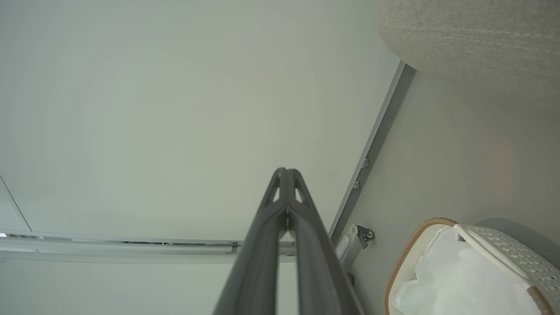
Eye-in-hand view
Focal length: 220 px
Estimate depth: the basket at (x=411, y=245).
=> about 16.5 inches
